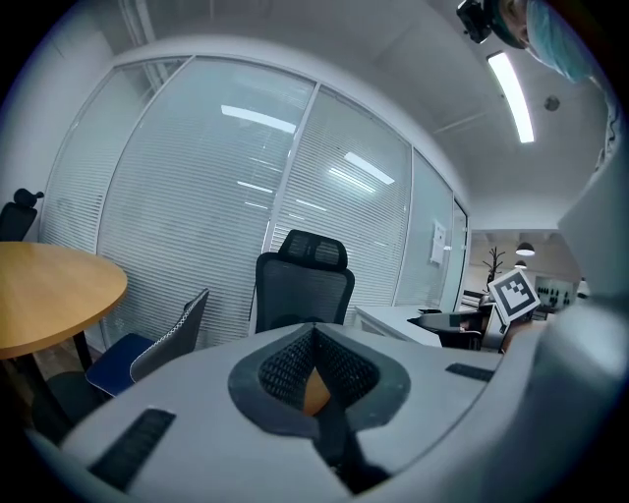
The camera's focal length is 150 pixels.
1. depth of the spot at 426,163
Around 128.6 cm
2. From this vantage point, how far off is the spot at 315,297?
Around 73.2 cm
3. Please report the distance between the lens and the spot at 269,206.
Around 77.2 cm
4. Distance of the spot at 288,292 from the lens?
Around 69.2 cm
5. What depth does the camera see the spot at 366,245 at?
Around 100.3 cm
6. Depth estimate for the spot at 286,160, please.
Around 78.2 cm
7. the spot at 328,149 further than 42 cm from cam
Yes
